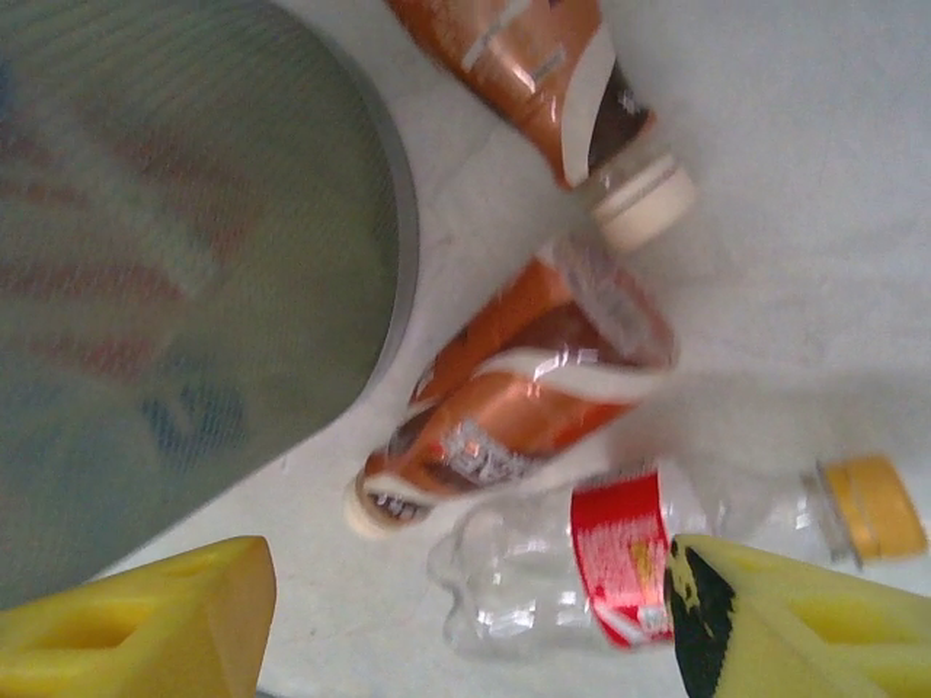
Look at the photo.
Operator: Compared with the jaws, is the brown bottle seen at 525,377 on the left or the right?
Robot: right
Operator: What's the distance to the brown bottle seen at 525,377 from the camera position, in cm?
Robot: approximately 17.2 cm
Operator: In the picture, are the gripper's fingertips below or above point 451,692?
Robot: above
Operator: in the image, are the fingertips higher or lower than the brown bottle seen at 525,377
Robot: lower
